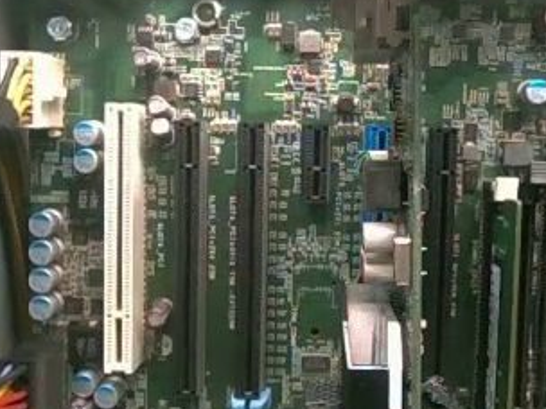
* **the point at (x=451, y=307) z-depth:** 232 millimetres
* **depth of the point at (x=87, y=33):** 237 millimetres
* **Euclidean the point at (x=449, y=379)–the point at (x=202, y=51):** 136 millimetres
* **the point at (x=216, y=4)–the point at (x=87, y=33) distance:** 44 millimetres
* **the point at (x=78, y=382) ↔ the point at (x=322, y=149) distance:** 110 millimetres
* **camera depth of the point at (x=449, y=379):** 232 millimetres
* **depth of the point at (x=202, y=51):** 235 millimetres
